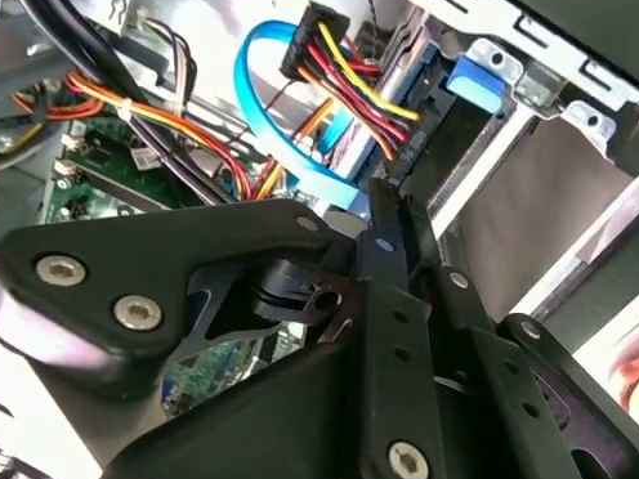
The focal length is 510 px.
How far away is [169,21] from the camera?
1.009ft

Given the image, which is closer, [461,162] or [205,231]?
[205,231]

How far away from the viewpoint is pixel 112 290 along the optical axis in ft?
0.25

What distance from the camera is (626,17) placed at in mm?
122

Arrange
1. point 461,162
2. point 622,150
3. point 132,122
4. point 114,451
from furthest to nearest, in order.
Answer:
point 132,122
point 461,162
point 622,150
point 114,451

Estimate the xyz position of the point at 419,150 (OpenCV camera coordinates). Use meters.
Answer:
(0.032, -0.028, 0.160)

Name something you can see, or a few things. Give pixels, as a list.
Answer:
- flat blue data cable [266, 110]

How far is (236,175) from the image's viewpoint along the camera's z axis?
269mm

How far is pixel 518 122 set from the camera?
15.7 centimetres

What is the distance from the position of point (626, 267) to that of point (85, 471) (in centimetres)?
15.8

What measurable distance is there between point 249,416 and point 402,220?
0.280 feet

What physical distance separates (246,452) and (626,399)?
42.2 cm

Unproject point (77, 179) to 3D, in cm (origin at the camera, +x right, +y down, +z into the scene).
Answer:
(-15.3, -3.8, 33.3)

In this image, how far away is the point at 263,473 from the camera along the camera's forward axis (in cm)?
6.3

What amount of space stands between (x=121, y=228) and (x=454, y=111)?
0.362ft

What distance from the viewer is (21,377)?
2.92 inches

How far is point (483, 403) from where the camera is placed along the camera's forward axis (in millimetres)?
86

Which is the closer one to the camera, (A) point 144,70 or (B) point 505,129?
(B) point 505,129
